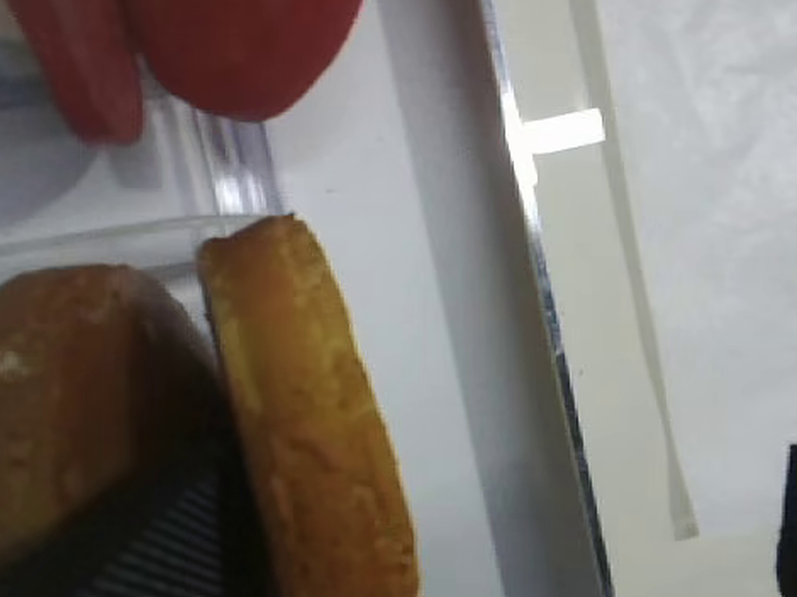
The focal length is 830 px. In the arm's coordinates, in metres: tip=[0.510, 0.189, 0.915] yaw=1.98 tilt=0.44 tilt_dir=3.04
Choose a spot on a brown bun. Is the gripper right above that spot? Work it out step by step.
Brown bun: pixel (316, 443)
Going straight down, the gripper lands at: (431, 421)
Offset right in the picture ≈ -0.029 m
Offset up in the picture ≈ 0.011 m, after correcting for the viewing angle (in raw pixels, the point is below the landing spot)
Picture right, in the arm's axes = (cos(yaw), sin(yaw)) = (cos(1.98), sin(1.98)) = (-0.398, 0.917)
Picture up, in the arm's axes = (-sin(yaw), cos(yaw)) = (-0.917, -0.398)
Move = offset right × picture right + offset up × picture up = -0.029 × (-0.398, 0.917) + 0.011 × (-0.917, -0.398) = (0.001, -0.031) m
Goal = tip + move = (0.510, 0.189) + (0.001, -0.031) = (0.511, 0.158) m
Distance to move = √(0.001² + (-0.031)²) = 0.031 m
Lined up (within 0.02 m)? 0.031 ≥ 0.02, so no
